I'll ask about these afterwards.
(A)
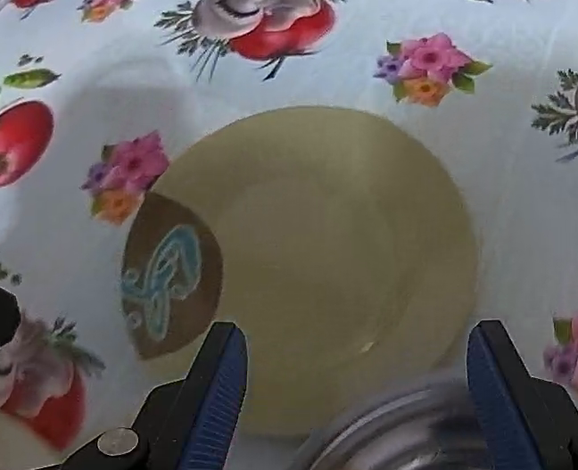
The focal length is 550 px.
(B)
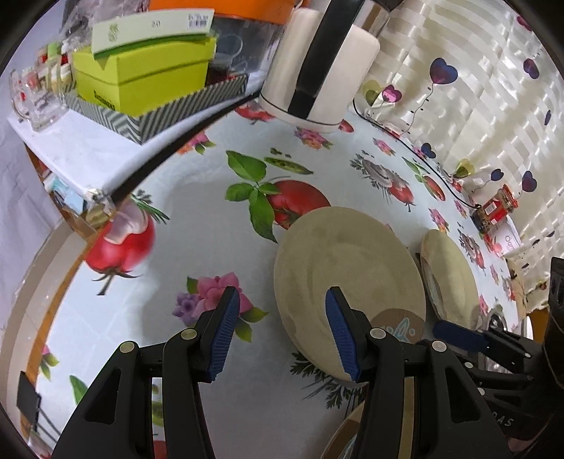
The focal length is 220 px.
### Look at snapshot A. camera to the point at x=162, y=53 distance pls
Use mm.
326 mm.

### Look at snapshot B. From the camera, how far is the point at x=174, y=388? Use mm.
Depth: 48 mm.

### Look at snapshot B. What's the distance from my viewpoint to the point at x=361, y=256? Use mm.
Roughly 182 mm.

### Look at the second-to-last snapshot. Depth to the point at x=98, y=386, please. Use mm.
Roughly 233 mm from the viewpoint.

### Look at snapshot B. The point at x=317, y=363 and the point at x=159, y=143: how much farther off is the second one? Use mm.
Roughly 85 mm.

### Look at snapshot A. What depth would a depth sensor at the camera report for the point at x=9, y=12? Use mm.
I'd say 397 mm.

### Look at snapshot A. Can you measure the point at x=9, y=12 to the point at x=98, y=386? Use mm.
Looks like 338 mm.

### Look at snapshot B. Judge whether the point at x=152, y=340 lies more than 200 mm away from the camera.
no

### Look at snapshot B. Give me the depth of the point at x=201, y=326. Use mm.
Depth: 83 mm.

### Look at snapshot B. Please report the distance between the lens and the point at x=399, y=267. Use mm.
183 mm from the camera.

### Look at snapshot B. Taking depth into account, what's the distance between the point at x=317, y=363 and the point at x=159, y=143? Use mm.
Best guess: 256 mm.

